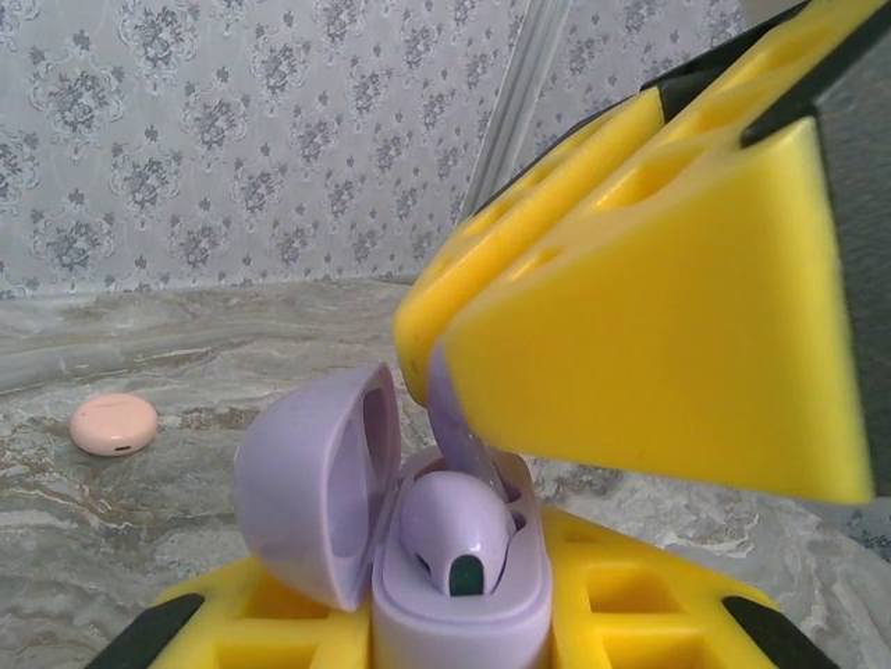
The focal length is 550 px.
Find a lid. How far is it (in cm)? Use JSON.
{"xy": [316, 459], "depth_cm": 5.5}
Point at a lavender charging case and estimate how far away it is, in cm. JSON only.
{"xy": [323, 487], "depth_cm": 5.4}
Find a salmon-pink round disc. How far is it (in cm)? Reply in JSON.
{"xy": [116, 424], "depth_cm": 34.3}
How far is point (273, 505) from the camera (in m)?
0.06
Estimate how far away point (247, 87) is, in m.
0.54
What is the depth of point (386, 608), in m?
0.05
